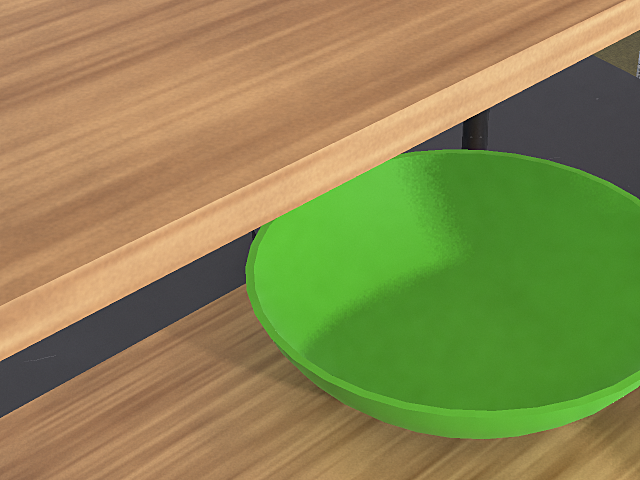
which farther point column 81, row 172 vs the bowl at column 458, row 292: the bowl at column 458, row 292
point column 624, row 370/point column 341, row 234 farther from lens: point column 341, row 234
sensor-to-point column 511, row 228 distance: 461 millimetres
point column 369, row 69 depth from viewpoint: 199 millimetres
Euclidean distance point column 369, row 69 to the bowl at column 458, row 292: 261 millimetres
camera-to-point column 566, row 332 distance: 428 millimetres
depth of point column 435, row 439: 390 millimetres
